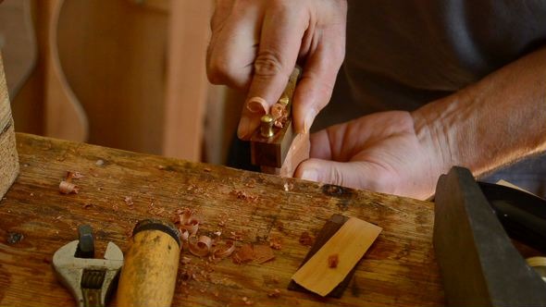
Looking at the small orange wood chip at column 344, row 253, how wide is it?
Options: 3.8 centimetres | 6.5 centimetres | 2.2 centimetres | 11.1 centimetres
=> 2.2 centimetres
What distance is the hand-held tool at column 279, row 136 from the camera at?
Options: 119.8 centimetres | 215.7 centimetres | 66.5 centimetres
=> 66.5 centimetres
